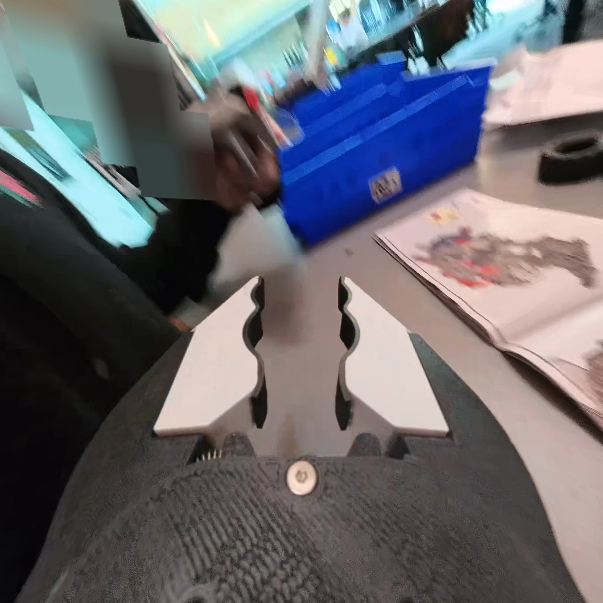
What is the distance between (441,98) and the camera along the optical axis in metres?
0.289

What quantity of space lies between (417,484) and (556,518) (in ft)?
0.444

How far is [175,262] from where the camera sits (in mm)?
359

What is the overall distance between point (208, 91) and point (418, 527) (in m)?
0.313

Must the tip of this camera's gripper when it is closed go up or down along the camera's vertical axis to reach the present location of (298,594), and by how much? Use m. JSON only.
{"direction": "down", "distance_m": 0.057}

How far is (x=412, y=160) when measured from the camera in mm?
333

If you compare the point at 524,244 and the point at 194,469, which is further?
the point at 524,244

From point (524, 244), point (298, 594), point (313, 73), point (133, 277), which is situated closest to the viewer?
point (298, 594)

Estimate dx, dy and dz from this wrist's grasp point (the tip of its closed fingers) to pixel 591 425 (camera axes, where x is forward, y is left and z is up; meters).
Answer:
(-0.019, -0.153, -0.080)

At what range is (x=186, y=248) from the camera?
351mm

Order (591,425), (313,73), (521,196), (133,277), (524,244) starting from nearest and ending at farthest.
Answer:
(591,425), (524,244), (521,196), (133,277), (313,73)

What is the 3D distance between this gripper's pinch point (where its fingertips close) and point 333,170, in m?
0.229

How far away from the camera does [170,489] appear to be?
0.157 feet

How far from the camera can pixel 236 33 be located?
14.171 feet

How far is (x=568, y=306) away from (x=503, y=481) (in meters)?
0.185

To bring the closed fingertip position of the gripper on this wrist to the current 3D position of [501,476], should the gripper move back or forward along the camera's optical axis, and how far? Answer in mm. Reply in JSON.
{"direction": "back", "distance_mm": 99}

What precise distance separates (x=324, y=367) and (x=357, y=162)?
0.842ft

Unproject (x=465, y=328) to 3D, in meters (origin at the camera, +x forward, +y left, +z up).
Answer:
(0.199, -0.129, -0.021)

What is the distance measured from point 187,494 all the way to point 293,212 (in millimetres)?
346

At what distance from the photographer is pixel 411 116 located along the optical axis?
0.966 ft

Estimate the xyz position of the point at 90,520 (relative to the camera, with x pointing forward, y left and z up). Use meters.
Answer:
(0.047, 0.039, -0.041)

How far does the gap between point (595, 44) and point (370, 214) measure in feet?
1.086

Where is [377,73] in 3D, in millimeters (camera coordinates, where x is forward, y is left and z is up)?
(631, -188, 569)

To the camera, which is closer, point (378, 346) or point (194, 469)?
point (194, 469)

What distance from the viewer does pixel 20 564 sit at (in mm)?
150

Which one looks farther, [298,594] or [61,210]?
[61,210]

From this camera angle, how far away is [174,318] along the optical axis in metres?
0.417
